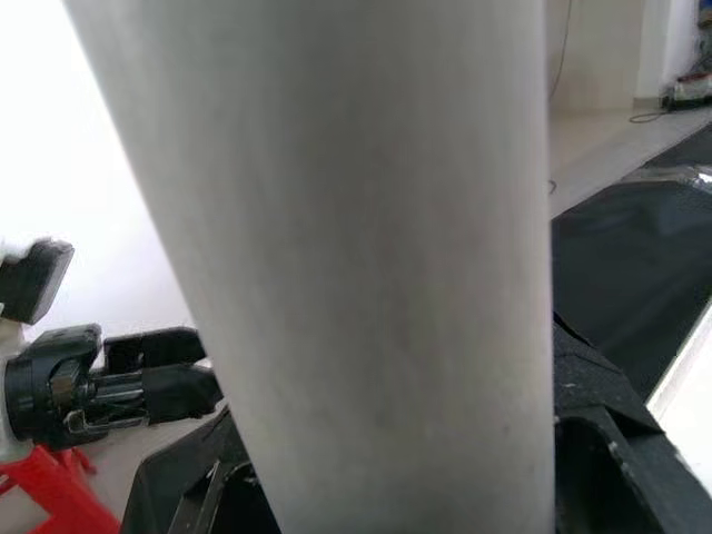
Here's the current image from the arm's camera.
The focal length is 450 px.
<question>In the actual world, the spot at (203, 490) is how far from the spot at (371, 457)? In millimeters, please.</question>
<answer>around 27 millimeters</answer>
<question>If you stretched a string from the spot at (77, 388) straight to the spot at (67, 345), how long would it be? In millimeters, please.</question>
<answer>around 25 millimeters</answer>
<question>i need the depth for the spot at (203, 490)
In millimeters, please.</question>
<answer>around 65 millimeters</answer>
